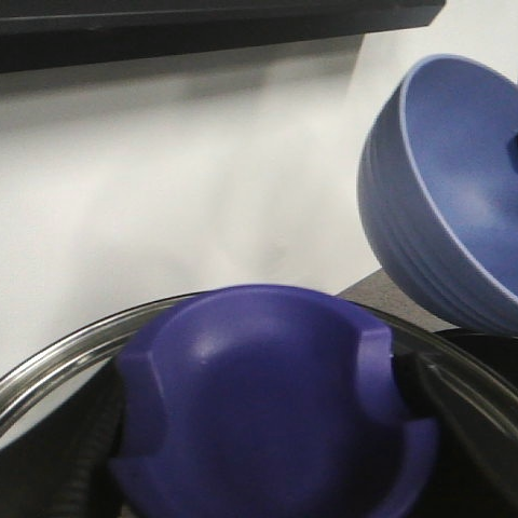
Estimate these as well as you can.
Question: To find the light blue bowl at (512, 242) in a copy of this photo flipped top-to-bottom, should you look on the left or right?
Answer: right

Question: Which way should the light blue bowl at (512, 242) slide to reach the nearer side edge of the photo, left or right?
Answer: right

